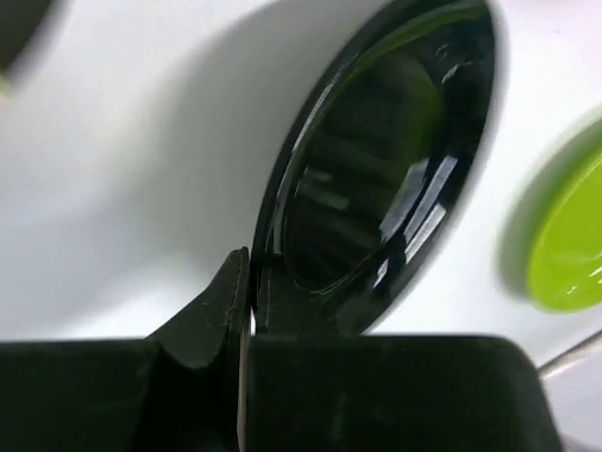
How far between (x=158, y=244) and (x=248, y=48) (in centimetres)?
8.9

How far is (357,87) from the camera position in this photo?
0.161 metres

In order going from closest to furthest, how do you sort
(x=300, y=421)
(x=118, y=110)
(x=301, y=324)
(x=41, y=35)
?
(x=300, y=421) < (x=301, y=324) < (x=41, y=35) < (x=118, y=110)

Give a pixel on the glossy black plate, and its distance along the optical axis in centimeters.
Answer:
(386, 146), 18.8 centimeters

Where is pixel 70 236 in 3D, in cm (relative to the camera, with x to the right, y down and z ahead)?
(-9.1, 0.4, 18.0)

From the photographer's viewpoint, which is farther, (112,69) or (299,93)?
(299,93)

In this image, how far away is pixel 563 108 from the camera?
0.244m

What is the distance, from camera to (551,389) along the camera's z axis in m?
0.424

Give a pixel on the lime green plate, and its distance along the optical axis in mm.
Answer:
(599, 224), 307 mm

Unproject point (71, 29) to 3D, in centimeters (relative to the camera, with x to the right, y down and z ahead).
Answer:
(-7.2, -6.2, 14.1)

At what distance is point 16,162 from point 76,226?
0.033 meters

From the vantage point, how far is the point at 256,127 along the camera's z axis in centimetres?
18.4

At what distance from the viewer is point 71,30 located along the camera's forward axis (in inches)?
5.56

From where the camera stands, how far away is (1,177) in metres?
0.158

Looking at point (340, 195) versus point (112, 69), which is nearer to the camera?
point (112, 69)

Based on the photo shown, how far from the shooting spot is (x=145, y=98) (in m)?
0.161

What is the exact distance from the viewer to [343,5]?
170 mm

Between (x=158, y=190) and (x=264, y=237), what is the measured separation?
65mm

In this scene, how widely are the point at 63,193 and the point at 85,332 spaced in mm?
72
